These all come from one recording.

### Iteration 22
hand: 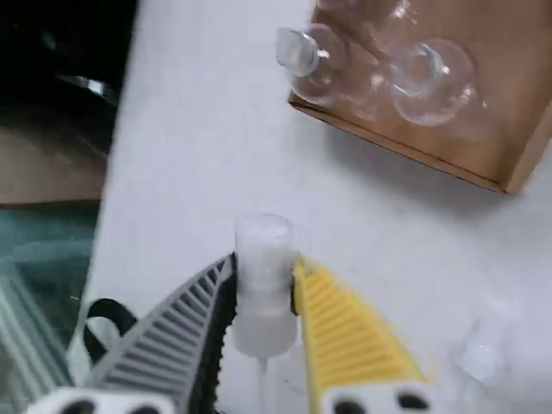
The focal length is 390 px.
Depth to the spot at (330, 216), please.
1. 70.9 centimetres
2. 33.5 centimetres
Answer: 2. 33.5 centimetres
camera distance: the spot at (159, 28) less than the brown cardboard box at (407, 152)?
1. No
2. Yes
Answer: 1. No
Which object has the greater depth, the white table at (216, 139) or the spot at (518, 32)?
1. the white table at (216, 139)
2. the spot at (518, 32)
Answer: 1. the white table at (216, 139)

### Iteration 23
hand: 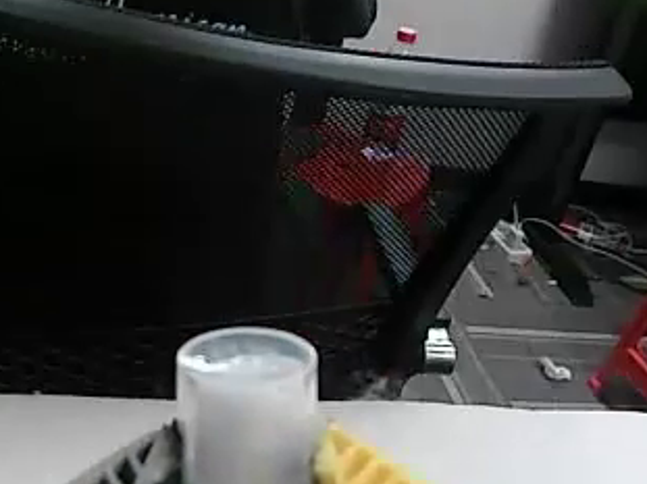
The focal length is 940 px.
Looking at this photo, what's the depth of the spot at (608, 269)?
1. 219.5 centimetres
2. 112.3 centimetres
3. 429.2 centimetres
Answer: 1. 219.5 centimetres
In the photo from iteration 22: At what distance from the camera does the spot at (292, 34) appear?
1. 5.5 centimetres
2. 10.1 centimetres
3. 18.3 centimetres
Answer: 3. 18.3 centimetres

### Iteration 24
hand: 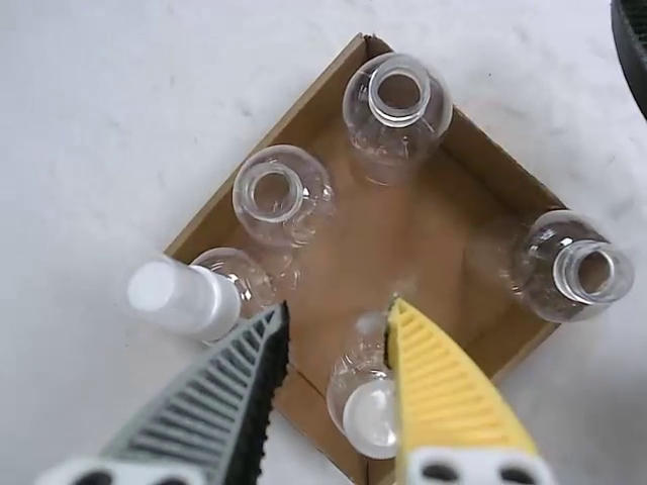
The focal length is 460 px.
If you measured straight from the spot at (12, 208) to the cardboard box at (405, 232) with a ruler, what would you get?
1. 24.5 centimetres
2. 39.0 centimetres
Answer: 1. 24.5 centimetres
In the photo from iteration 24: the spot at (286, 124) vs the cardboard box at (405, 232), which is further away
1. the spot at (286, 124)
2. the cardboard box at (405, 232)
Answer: 2. the cardboard box at (405, 232)
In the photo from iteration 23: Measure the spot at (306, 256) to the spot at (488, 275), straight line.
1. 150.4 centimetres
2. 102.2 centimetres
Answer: 1. 150.4 centimetres
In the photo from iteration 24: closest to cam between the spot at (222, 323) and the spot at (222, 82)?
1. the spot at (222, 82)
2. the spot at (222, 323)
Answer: 2. the spot at (222, 323)
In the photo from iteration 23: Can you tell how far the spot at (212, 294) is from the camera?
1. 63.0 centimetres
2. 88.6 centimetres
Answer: 1. 63.0 centimetres
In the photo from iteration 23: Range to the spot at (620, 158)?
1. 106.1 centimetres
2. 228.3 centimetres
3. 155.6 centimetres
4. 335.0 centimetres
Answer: 2. 228.3 centimetres
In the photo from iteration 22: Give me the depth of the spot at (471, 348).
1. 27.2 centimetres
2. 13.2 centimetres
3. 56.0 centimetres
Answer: 1. 27.2 centimetres
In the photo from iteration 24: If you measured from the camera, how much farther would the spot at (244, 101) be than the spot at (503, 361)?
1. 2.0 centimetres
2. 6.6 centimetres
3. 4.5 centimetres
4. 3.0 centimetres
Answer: 2. 6.6 centimetres
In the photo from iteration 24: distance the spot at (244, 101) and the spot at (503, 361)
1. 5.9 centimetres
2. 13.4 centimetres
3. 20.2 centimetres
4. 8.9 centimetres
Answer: 3. 20.2 centimetres
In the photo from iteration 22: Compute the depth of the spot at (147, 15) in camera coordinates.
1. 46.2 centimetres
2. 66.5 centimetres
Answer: 1. 46.2 centimetres
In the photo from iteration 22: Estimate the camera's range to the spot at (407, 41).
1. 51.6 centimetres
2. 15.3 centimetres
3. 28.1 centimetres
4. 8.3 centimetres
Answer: 3. 28.1 centimetres
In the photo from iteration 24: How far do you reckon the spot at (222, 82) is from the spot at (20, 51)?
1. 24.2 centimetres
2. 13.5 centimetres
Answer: 2. 13.5 centimetres
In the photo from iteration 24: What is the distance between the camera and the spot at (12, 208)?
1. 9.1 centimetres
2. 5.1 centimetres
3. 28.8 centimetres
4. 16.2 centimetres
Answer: 3. 28.8 centimetres
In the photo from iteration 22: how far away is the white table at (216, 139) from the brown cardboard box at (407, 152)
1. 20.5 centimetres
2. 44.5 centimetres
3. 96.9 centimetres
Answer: 1. 20.5 centimetres
